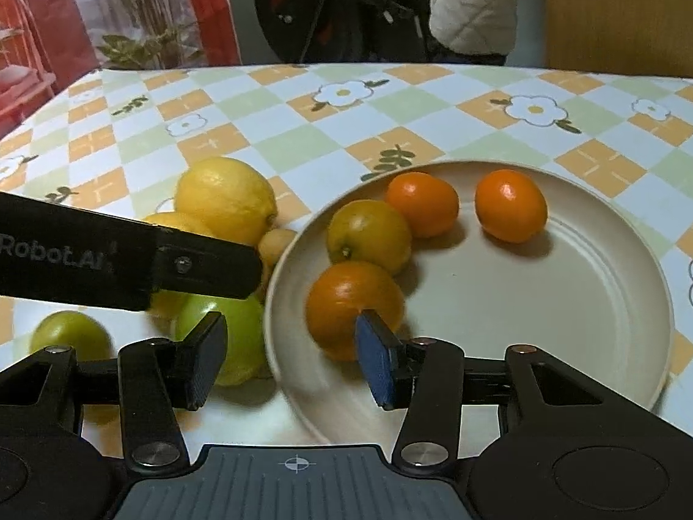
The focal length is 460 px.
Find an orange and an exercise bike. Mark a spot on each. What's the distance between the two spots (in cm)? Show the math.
Orange: pixel (348, 289), depth ≈ 18.7 cm
Exercise bike: pixel (327, 2), depth ≈ 116.9 cm
Gap in the image plane ≈ 62.0 cm
Depth gap = 116.9 - 18.7 = 98.2 cm
Distance = sqrt(gap in the image plane^2 + depth gap^2) = sqrt(62.0^2 + 98.2^2) = 116.1 cm
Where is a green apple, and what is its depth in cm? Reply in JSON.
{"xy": [245, 342], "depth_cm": 19.1}
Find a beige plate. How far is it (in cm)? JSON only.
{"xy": [582, 292], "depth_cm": 19.6}
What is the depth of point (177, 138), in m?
0.42
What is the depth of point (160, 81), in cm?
55.0
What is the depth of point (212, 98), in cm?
47.1
